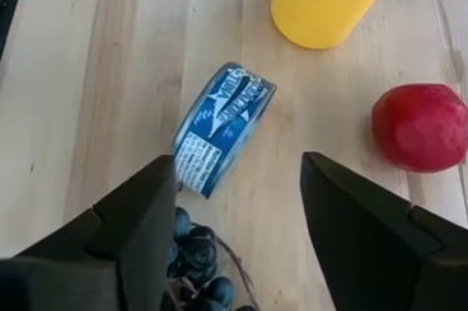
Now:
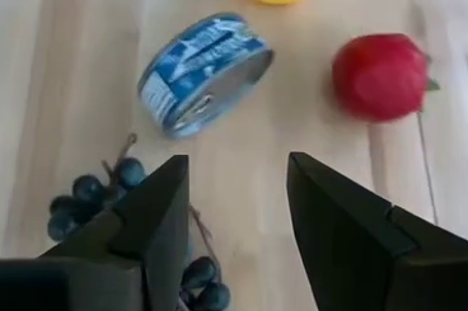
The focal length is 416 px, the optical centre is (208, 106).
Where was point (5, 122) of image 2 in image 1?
[54, 164]
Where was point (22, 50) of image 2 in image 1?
[70, 93]
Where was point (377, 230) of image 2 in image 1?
on the gripper
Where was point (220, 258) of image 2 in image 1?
[261, 305]
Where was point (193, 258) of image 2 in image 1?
[235, 306]
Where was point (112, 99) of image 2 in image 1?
[156, 143]
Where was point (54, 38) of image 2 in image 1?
[100, 82]
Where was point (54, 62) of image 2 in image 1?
[100, 106]
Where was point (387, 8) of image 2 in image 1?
[424, 52]
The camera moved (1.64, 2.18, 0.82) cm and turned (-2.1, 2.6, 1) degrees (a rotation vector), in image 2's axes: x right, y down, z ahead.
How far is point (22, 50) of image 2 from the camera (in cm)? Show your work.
Match in image 1: (70, 93)
Lens distortion: small
Corrected for the turn = (70, 93) rotated by (2.1, -2.6, -1) degrees = (48, 80)
Disparity in y = 80 - 50 = 30 px
Pixels from centre = 80 - 106 = -26 px
Depth = (focal length * move down - pixels from centre * move ahead) / disparity = (416 * 2.18 - (-26) * 0.82) / 30 = (906.88 - (-21.32)) / 30 = 928.2 / 30 = 30.9 cm
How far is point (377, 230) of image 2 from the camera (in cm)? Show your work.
Match in image 1: it moves with the camera, so can't triangulate
Depth ≈ 6.6 cm
